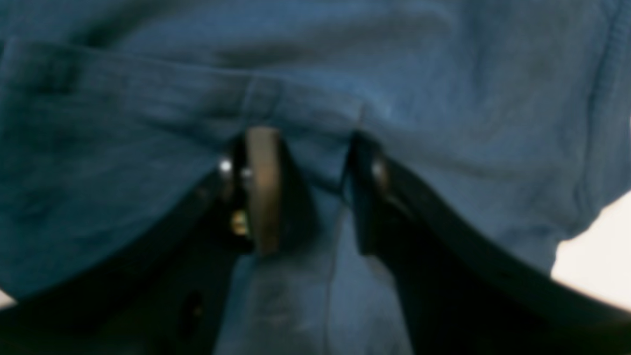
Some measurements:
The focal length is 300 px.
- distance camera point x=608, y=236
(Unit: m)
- 0.134 m.
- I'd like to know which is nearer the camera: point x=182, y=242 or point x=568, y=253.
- Point x=182, y=242.
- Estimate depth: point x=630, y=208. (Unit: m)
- 0.132 m.
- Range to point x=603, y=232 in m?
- 0.133 m.
